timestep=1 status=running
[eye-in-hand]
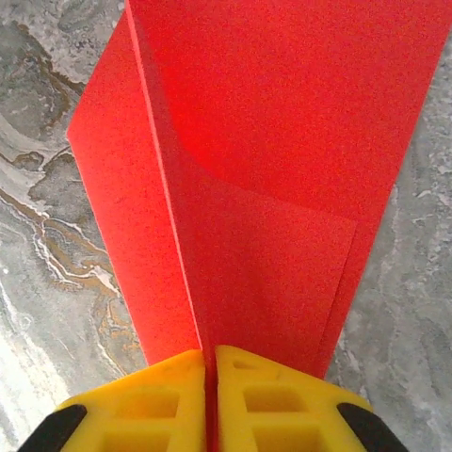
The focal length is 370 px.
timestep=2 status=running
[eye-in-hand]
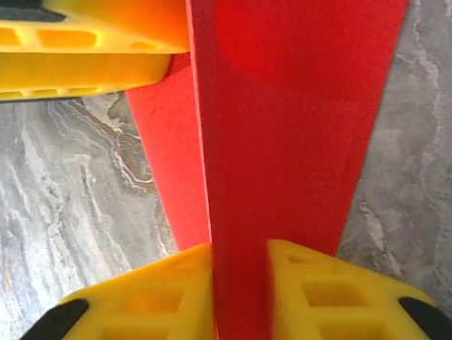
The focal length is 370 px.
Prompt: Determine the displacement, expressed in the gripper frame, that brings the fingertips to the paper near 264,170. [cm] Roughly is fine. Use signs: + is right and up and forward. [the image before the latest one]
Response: 1, 4, 3

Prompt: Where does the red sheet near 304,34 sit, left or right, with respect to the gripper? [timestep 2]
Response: right

